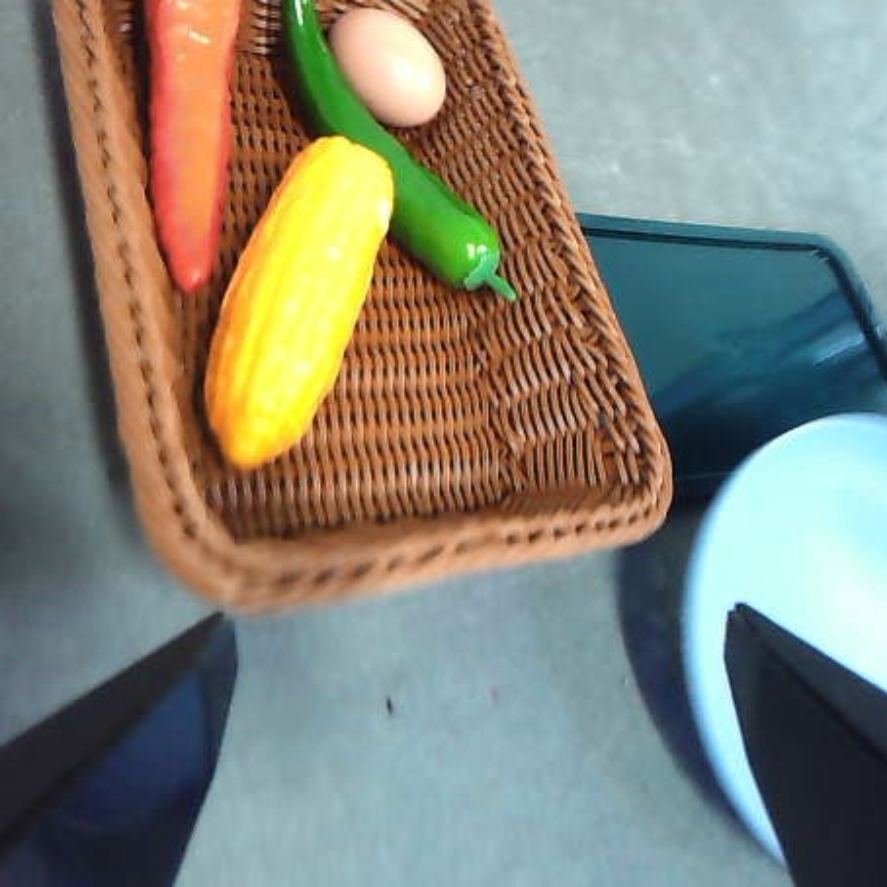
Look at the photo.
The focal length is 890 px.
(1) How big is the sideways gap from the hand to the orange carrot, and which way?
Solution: 11.0 centimetres left.
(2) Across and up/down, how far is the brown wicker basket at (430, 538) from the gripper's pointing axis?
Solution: 1.8 centimetres left, then 6.2 centimetres down.
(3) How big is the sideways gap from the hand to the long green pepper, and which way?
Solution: 3.6 centimetres left.
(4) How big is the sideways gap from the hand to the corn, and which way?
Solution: 6.6 centimetres left.
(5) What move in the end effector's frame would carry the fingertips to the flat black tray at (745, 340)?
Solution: 14.8 centimetres right, then 6.5 centimetres down, then 38.5 centimetres forward.
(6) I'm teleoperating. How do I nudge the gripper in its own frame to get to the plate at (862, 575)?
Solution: 18.7 centimetres right, then 15.6 centimetres down, then 28.2 centimetres forward.
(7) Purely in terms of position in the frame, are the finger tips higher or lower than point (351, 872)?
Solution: Higher.
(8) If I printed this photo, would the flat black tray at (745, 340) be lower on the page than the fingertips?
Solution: No.
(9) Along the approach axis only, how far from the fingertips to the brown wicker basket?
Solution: 14.4 centimetres.
